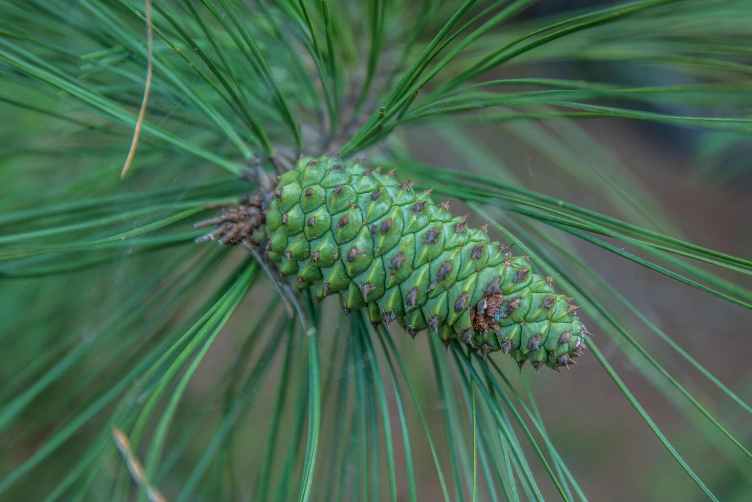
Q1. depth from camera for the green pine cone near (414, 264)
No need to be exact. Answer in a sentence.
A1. From the lens, the green pine cone near (414, 264) is about 170 mm away.

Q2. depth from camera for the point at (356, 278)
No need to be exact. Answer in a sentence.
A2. From the lens, the point at (356, 278) is about 175 mm away.

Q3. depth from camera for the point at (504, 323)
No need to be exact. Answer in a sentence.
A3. From the lens, the point at (504, 323) is about 166 mm away.

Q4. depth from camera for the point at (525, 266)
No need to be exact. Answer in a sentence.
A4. From the lens, the point at (525, 266) is about 171 mm away.

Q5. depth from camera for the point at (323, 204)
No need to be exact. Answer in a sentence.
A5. From the lens, the point at (323, 204) is about 176 mm away.

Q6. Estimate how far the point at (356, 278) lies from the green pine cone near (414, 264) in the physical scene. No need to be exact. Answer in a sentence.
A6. Taking depth into account, the green pine cone near (414, 264) and the point at (356, 278) are 16 mm apart.

